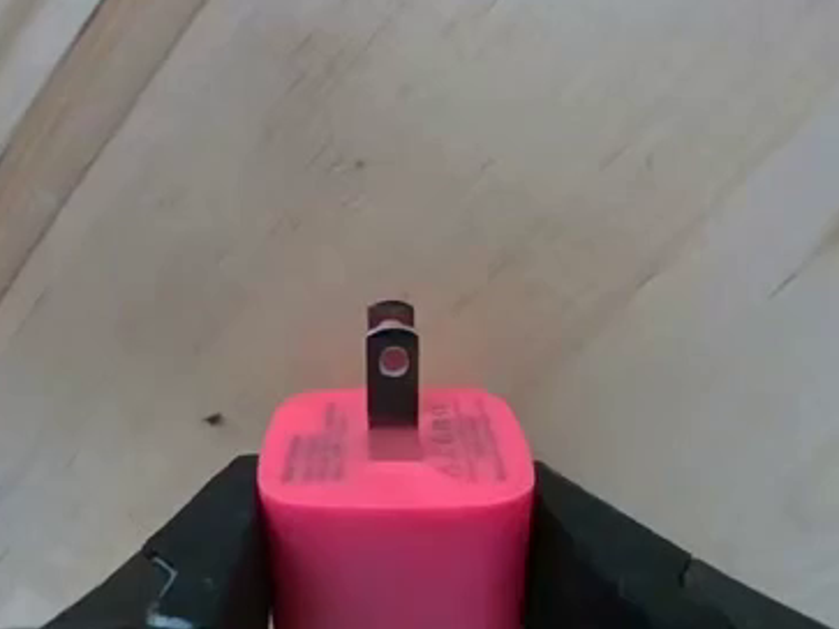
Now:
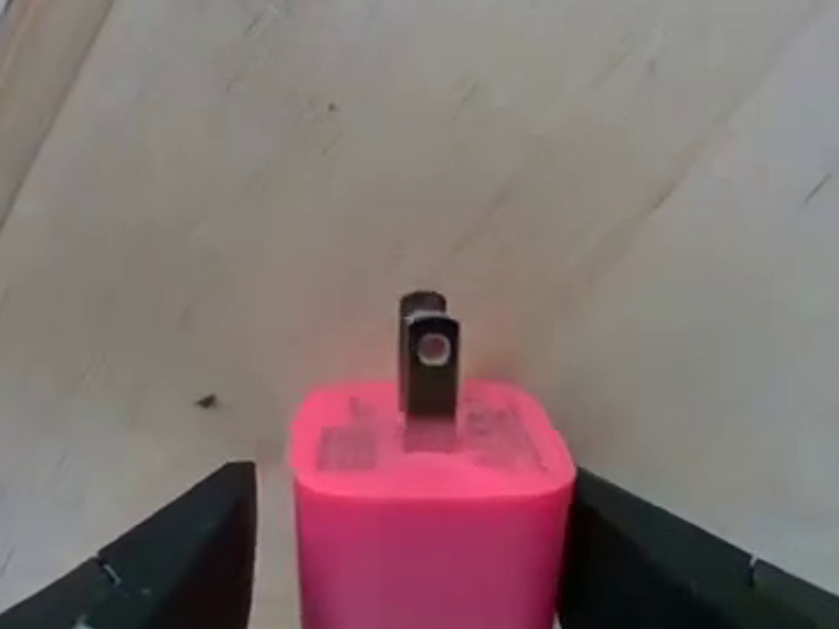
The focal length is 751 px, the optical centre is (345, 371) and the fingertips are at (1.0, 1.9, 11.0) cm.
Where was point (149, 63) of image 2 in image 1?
[197, 106]
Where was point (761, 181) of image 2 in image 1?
[738, 270]
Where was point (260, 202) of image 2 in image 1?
[283, 241]
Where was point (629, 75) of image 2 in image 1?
[629, 166]
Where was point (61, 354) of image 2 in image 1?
[80, 362]
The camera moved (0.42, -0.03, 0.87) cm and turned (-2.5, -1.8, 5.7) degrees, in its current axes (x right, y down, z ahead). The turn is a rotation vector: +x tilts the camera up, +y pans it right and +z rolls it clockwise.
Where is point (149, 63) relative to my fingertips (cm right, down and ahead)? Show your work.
In image 1: (197, 106)
Lens distortion: small
Without the rotation = (197, 106) rotated by (2.5, 1.8, -5.7) degrees = (192, 86)
Shift in x = 192 - 149 = 43 px
Pixels from centre = 192 - 345 = -153 px
Depth = (focal length · move right - pixels from centre · move ahead) / shift = (751 · 0.42 - (-153) · 0.87) / 43 = (315.42 - (-133.11)) / 43 = 448.53 / 43 = 10.4 cm
Right of the camera = (x - centre x) · depth / focal length = (149 - 345) · 10.4 / 751 = -2.7 cm
Down from the camera = (y - centre y) · depth / focal length = (63 - 371) · 10.4 / 751 = -4.3 cm
Offset = (right, down, depth) - fingertips = (-2.7, -4.3, 10.4) - (1.0, 1.9, 11.0) = (-3.7, -6.2, -0.6) cm
Is that point where the fingertips would close? no
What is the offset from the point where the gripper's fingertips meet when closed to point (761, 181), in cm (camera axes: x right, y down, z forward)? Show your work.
In image 1: (738, 270)
Lens distortion: small
Without the rotation = (738, 270) rotated by (2.5, 1.8, -5.7) degrees = (758, 194)
Shift in y = 194 - 181 = 13 px
Pixels from centre = 194 - 371 = -177 px
Depth = (focal length · move down - pixels from centre · move ahead) / shift = (751 · (-0.03) - (-177) · 0.87) / 13 = (-22.53 - (-153.99)) / 13 = 131.46 / 13 = 10.1 cm
Right of the camera = (x - centre x) · depth / focal length = (761 - 345) · 10.1 / 751 = 5.6 cm
Down from the camera = (y - centre y) · depth / focal length = (181 - 371) · 10.1 / 751 = -2.6 cm
Offset = (right, down, depth) - fingertips = (5.6, -2.6, 10.1) - (1.0, 1.9, 11.0) = (4.6, -4.5, -0.9) cm
Is that point where the fingertips would close? no
